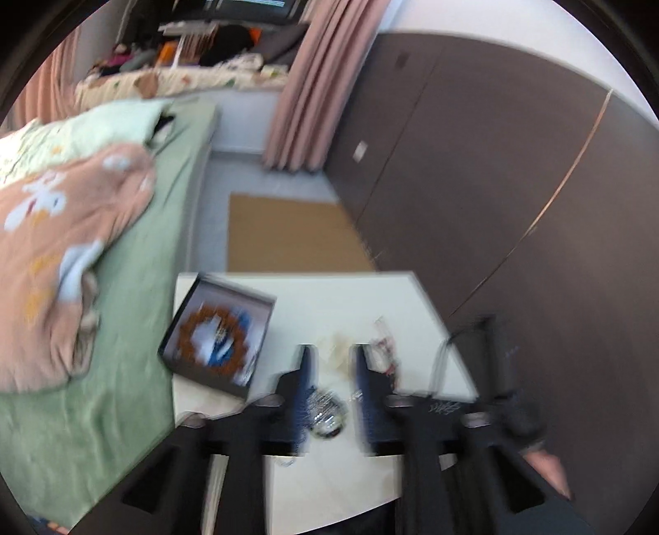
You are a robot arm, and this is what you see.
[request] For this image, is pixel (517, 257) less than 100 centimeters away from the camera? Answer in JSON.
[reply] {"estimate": true}
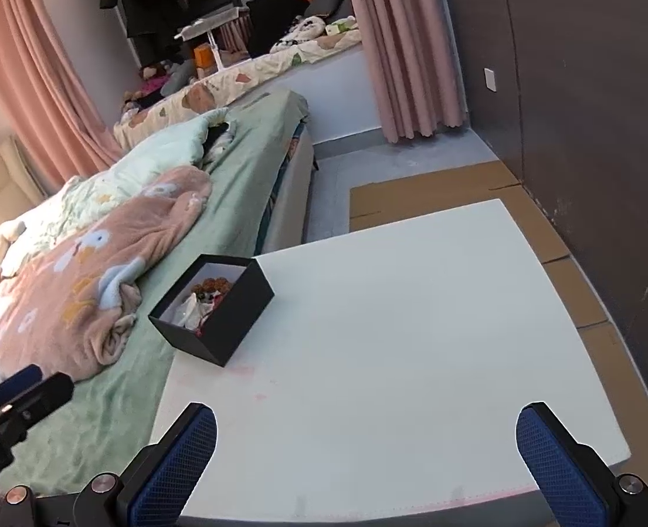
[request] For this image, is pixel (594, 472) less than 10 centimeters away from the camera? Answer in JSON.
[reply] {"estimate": true}
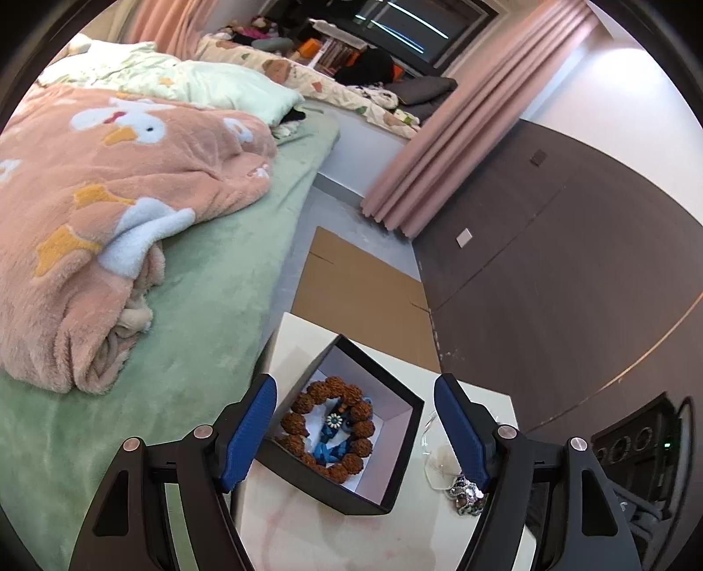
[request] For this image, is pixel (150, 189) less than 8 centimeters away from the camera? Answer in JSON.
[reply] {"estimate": false}
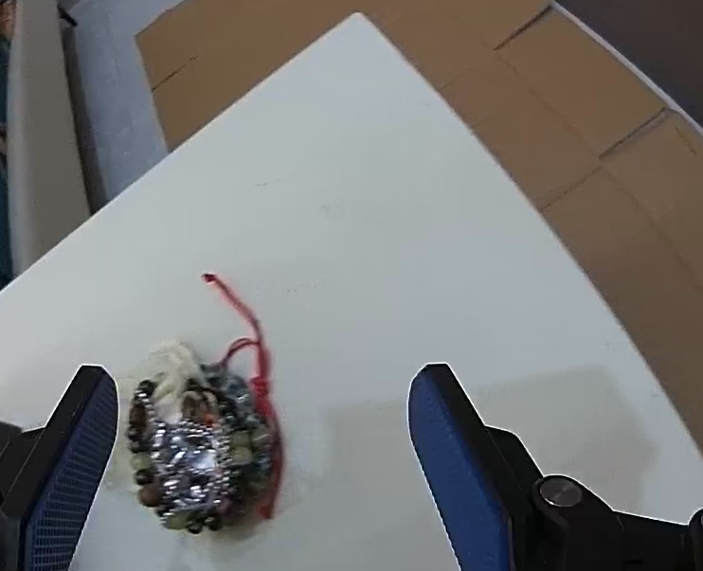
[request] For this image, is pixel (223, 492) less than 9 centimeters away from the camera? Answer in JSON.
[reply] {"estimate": false}
